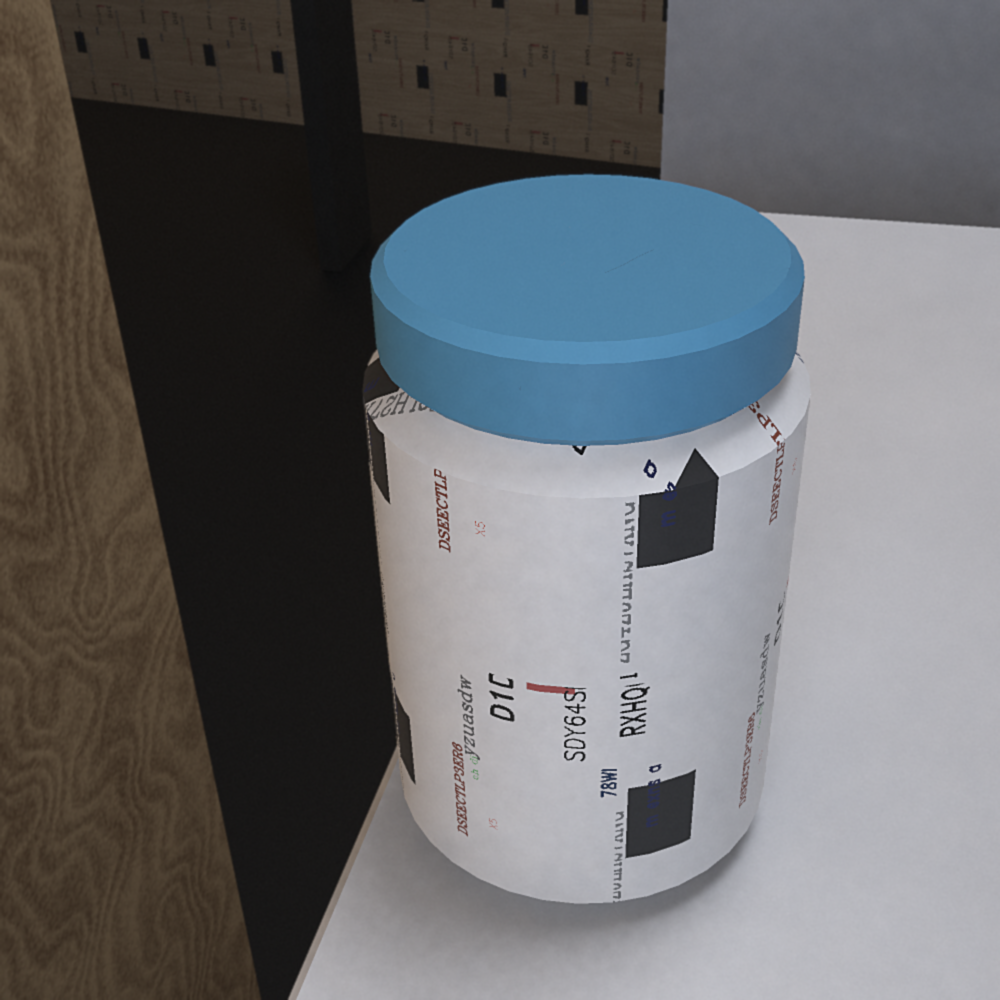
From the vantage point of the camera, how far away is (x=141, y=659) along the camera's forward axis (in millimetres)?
630

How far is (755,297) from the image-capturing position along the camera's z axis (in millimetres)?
171

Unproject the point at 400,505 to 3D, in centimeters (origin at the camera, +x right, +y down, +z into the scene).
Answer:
(-1.4, 0.1, 18.7)

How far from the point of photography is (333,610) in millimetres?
1598

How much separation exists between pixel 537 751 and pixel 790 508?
5.2cm

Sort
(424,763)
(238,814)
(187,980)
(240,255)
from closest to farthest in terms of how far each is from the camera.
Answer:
(424,763)
(187,980)
(238,814)
(240,255)

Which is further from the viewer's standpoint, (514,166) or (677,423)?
(514,166)

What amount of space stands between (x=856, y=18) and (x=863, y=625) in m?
0.39

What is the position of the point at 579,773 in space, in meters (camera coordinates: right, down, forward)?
(0.012, 0.041, 0.198)

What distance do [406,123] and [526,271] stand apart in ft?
9.58

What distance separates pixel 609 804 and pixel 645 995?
0.03 meters

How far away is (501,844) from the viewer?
211 mm

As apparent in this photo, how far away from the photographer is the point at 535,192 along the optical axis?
20.3 cm

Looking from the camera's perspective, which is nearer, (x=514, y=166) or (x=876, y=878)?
(x=876, y=878)

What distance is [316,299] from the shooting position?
7.581 ft

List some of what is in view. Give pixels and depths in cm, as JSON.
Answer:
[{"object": "jar", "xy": [585, 523], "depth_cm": 17.2}]

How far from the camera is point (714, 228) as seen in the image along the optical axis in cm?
19.0

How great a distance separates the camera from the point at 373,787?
4.456ft
